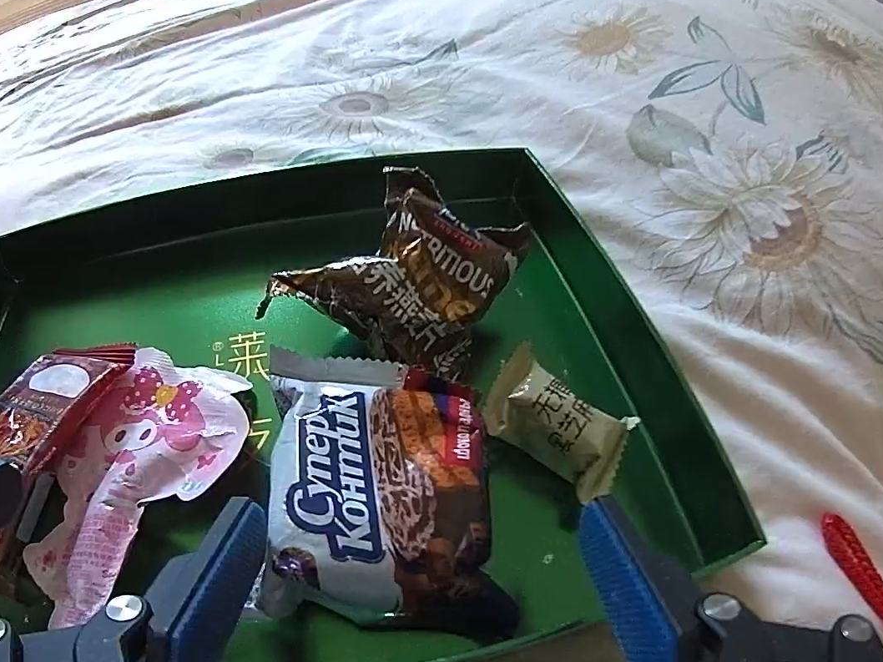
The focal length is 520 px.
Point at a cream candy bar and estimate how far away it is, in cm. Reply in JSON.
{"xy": [556, 426], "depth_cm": 16.0}
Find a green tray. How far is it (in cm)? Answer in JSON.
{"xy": [673, 426], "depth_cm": 17.1}
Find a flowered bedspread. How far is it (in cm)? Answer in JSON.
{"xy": [522, 58], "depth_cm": 33.5}
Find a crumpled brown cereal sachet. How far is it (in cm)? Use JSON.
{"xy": [431, 284], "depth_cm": 17.3}
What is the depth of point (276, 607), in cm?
12.1
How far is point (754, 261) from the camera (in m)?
0.209
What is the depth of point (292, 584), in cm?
11.9
